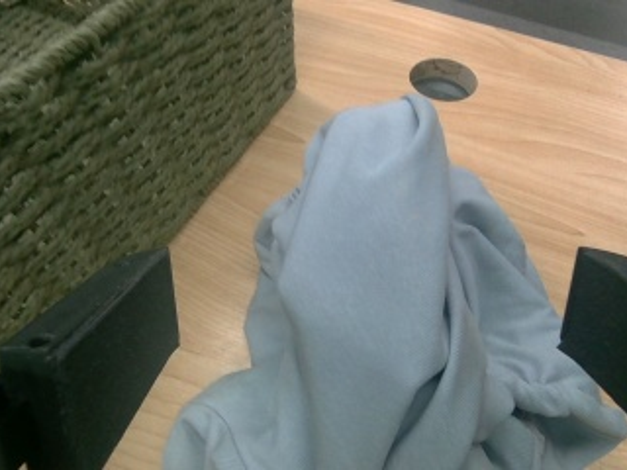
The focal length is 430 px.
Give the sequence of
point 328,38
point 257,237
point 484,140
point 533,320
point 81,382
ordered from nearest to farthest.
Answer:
point 81,382 < point 533,320 < point 257,237 < point 484,140 < point 328,38

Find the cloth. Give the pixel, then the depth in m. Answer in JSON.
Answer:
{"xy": [388, 294], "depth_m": 0.111}

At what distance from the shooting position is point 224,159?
25.3 centimetres

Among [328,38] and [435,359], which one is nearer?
[435,359]

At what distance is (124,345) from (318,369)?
0.177 feet

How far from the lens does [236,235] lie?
240mm

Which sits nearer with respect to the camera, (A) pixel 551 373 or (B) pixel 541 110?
(A) pixel 551 373

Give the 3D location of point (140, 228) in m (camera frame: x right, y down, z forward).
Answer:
(-0.082, -0.003, 0.207)

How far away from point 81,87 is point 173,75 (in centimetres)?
4.5

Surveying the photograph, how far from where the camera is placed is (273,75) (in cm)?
26.4

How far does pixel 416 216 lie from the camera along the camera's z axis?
11.9 cm

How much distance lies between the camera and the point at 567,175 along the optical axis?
25.8 cm

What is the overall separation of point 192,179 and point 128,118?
0.199 feet

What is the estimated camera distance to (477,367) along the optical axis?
112 millimetres

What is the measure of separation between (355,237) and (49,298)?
0.432 ft

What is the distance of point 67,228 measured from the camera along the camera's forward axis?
168 millimetres

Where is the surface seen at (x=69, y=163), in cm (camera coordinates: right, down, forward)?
(-8.8, -2.6, 15.7)

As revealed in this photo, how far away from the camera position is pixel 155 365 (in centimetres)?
8.4
